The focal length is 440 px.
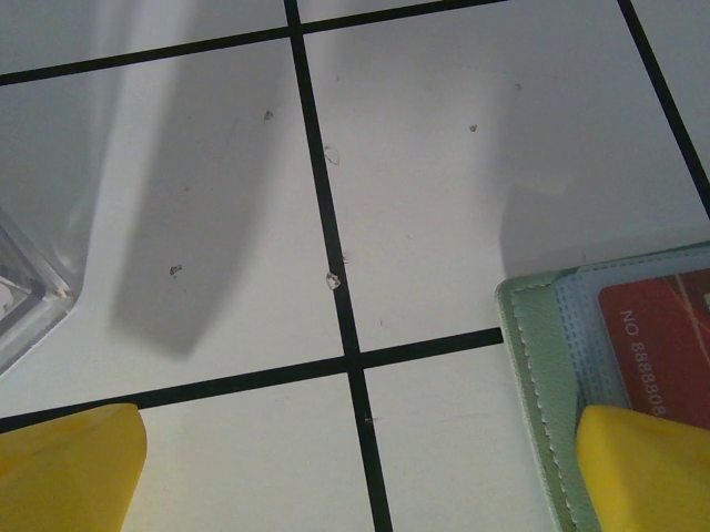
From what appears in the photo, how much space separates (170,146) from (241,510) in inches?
3.80

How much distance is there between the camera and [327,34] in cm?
13.2

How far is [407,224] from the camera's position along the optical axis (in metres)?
0.116

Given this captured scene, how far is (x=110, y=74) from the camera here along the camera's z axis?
5.13 inches

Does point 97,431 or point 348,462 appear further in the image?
point 348,462

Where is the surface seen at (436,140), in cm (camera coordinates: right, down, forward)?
(2.3, -3.6, 12.2)

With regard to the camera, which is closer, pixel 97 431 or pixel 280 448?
pixel 97 431

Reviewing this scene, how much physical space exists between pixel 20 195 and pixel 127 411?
0.076m

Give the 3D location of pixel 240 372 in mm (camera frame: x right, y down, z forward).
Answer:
(-28, 26, 107)

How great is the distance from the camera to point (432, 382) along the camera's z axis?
4.14 inches

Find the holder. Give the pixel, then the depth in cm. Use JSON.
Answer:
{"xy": [535, 377], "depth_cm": 10.1}

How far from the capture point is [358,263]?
4.46 inches

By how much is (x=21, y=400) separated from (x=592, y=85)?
6.83 inches

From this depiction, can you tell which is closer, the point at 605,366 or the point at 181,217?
the point at 605,366

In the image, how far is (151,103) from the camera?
0.417ft

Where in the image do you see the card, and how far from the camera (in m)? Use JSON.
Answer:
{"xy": [663, 334], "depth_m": 0.095}

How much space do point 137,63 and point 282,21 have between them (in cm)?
4.6

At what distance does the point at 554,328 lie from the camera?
102 mm

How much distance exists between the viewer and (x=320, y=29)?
5.21 inches
